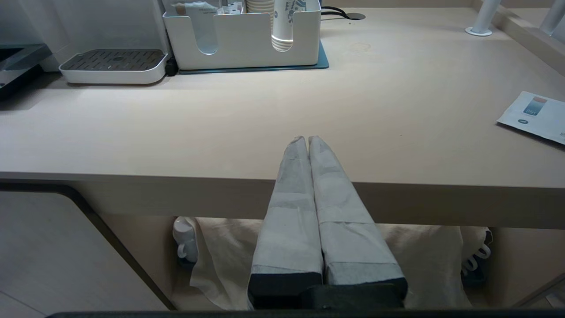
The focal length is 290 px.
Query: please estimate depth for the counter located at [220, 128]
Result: 43.8 centimeters
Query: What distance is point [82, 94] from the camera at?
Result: 52.1 centimeters
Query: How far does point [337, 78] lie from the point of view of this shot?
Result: 54.0 centimeters
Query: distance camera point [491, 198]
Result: 36.2 centimeters
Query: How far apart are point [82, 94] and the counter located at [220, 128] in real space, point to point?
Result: 29.2 centimeters
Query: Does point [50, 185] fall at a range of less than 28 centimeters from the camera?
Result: nope
